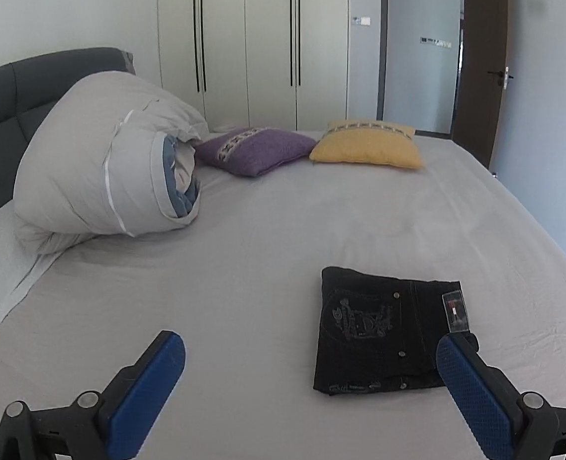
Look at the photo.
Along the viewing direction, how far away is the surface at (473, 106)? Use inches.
80.8 in.
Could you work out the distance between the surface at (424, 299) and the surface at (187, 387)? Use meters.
0.418 m.
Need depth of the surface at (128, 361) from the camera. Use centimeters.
43.9 cm.
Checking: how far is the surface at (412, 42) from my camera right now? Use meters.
2.744 m.
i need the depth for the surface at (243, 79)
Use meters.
2.222 m.
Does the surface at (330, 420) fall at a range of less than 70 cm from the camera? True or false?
True.
